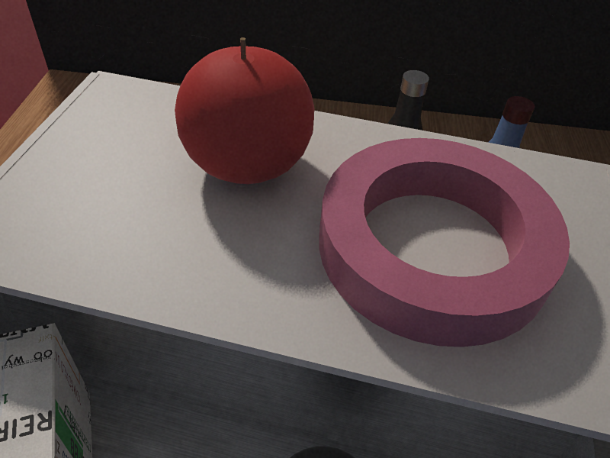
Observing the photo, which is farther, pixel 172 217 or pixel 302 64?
pixel 302 64

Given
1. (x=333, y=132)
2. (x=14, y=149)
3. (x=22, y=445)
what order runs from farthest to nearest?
(x=14, y=149)
(x=333, y=132)
(x=22, y=445)

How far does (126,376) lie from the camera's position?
1.102ft

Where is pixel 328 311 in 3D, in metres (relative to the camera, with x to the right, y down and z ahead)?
(0.011, 0.037, 0.251)

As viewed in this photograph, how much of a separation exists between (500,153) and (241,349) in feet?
0.654

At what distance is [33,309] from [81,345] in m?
0.035

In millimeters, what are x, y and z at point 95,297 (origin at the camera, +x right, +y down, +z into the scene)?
(-94, 31, 250)

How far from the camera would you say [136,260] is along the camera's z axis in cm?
26.5

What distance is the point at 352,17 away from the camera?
2.968 feet

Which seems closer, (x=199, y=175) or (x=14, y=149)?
(x=199, y=175)

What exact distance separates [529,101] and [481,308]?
0.466 m

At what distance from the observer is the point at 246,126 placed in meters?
0.259

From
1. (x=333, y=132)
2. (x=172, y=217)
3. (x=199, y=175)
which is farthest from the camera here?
(x=333, y=132)

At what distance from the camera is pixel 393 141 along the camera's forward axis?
0.299 metres

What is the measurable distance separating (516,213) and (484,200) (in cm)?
2.3

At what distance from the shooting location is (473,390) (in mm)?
228

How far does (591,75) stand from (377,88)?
354mm

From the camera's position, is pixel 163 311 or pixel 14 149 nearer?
pixel 163 311

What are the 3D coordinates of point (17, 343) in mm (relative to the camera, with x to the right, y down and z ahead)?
(-143, 57, 275)

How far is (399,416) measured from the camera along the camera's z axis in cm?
28.8

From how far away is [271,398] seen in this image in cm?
31.0

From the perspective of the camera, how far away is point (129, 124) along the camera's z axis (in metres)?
0.337
